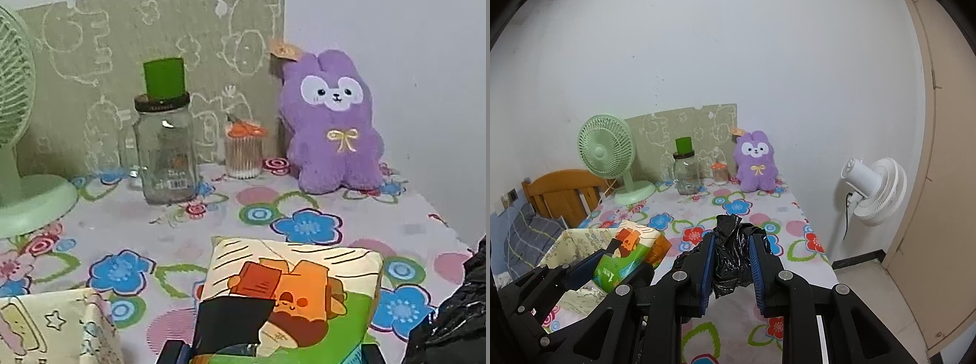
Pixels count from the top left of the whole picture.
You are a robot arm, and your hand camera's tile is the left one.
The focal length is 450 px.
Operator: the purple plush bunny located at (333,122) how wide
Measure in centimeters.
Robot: It measures about 12.8 cm.
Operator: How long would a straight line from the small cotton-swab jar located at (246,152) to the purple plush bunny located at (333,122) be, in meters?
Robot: Best guess: 0.130 m.
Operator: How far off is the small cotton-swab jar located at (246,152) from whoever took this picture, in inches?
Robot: 24.5 in or so.
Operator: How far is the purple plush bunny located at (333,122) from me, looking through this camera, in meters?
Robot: Depth: 0.576 m.
